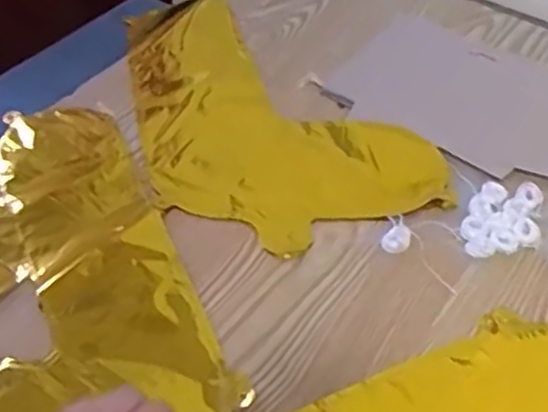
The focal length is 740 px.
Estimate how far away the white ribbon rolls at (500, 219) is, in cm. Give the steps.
Edges: (457, 231), (540, 231)
Actual size ≈ 6.6 cm
Size in pixels = 540 - 457 = 83 px
Depth = focal length * actual size / size in pixels = 740 * 6.6 / 83 = 58.8 cm
